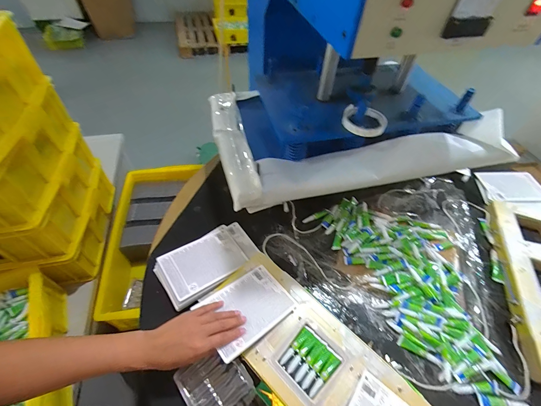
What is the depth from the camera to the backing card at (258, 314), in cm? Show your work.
Opposite edges: (217, 350), (295, 301)
Physical size across the view: about 17.4 cm
Apparent size = sqrt((295 - 217)^2 + (350 - 301)^2) = 92 px
Focal length: about 260 px
Distance from the camera = focal length * physical size / apparent size = 260 * 17.4 / 92 = 49.2 cm
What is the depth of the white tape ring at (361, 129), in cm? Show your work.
Opposite edges: (342, 116), (387, 127)
Physical size across the view: about 10.0 cm
Apparent size = sqrt((387 - 342)^2 + (127 - 116)^2) = 46 px
Distance from the camera = focal length * physical size / apparent size = 260 * 10.0 / 46 = 56.5 cm
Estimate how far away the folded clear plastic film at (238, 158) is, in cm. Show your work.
Opposite edges: (219, 93), (250, 206)
Physical size across the view: about 28.5 cm
Apparent size = sqrt((250 - 219)^2 + (206 - 93)^2) = 117 px
Distance from the camera = focal length * physical size / apparent size = 260 * 28.5 / 117 = 63.3 cm
